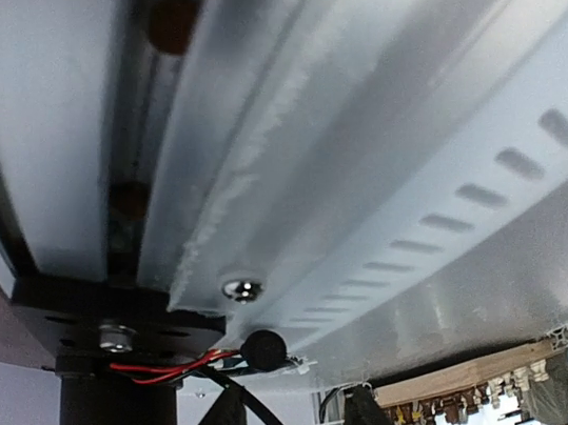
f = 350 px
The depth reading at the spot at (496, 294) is thirteen centimetres.
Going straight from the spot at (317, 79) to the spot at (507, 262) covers nine centimetres.
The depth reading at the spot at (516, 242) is eight centimetres.
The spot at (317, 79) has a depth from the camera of four centimetres.
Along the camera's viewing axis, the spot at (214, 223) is six centimetres out.
